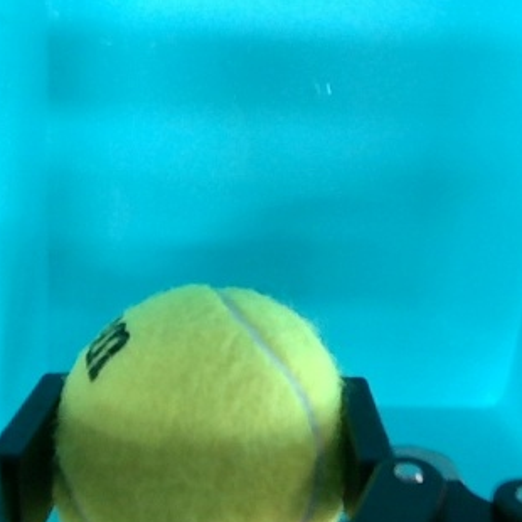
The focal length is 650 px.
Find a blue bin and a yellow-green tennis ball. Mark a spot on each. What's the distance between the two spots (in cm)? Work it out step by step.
Blue bin: at (403, 49), depth ≈ 26.6 cm
Yellow-green tennis ball: at (201, 411), depth ≈ 13.3 cm
Offset in the image plane ≈ 12.2 cm
Depth offset = 26.6 - 13.3 = 13.3 cm
Straight-line distance = √(offset in the image plane² + depth offset²) = √(12.2² + 13.3²) = 18.0 cm
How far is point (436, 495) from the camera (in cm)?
10.6
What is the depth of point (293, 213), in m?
0.281
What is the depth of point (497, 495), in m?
0.109
